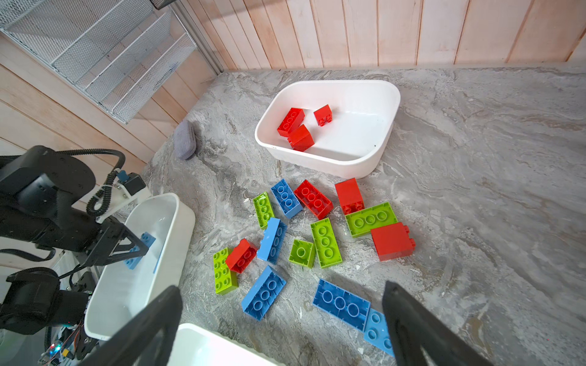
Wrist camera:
Operator: the blue brick at x=259, y=299, width
Robot: 4.0 cm
Operator: Which is more close to camera, the blue brick at x=259, y=299 or the white shallow plastic tub at x=345, y=154?
Robot: the blue brick
